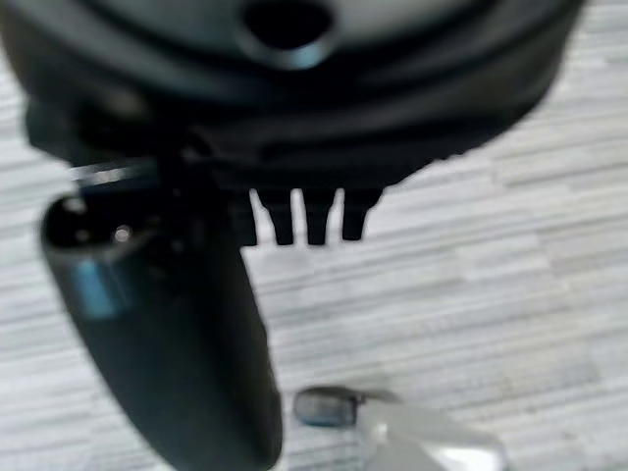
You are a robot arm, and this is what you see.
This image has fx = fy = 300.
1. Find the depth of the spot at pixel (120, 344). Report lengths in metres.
Close to 0.064 metres.
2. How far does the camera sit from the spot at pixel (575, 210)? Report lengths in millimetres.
Roughly 681 millimetres.
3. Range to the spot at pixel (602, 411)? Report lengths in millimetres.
561 millimetres or so.
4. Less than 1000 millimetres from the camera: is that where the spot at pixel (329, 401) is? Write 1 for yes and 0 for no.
1
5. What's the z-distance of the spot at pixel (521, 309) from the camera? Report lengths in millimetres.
It's roughly 618 millimetres from the lens.
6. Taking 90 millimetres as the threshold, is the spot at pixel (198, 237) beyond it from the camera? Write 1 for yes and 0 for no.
0
